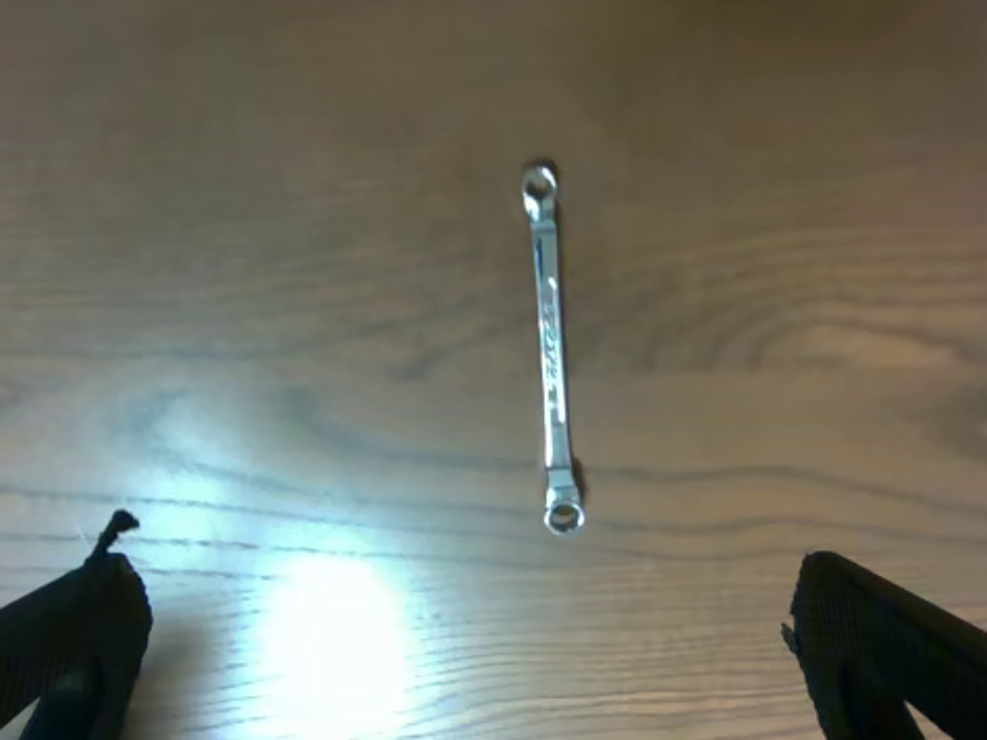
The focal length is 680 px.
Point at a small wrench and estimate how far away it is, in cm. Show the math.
Pixel: (564, 512)
Opposite edges: (539, 162), (565, 534)
Size in pixels = √((565 − 539)² + (534 − 162)²) = 373 px
Actual size ≈ 16.8 cm
Depth = focal length × actual size / size in pixels = 680 × 16.8 / 373 = 30.6 cm
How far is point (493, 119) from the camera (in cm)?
29.1
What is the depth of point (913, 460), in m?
0.32
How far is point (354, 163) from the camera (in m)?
0.29
